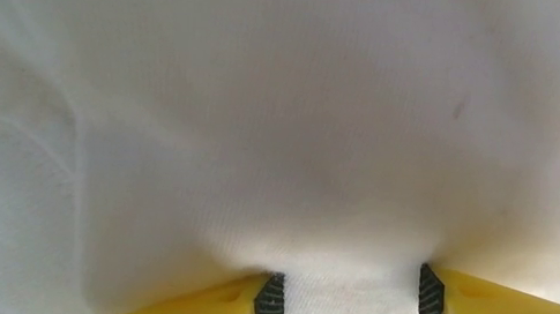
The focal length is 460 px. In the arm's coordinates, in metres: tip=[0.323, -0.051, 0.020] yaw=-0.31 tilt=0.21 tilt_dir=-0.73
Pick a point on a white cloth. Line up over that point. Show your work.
White cloth: at (335, 66)
Going straight down, the gripper lands at: (345, 281)
Offset right in the picture ≈ -0.001 m
Offset up in the picture ≈ 0.049 m
Picture right, in the arm's axes = (cos(yaw), sin(yaw)) = (cos(-0.31), sin(-0.31)) = (0.952, -0.305)
Picture up, in the arm's axes = (-sin(yaw), cos(yaw)) = (0.305, 0.952)
Move = offset right × picture right + offset up × picture up = -0.001 × (0.952, -0.305) + 0.049 × (0.305, 0.952) = (0.014, 0.047) m
Target = tip + move = (0.323, -0.051) + (0.014, 0.047) = (0.337, -0.004) m
Length of the move = √(0.014² + 0.047²) = 0.049 m
Lined up already (within 0.02 m)? 0.049 ≥ 0.02, so no
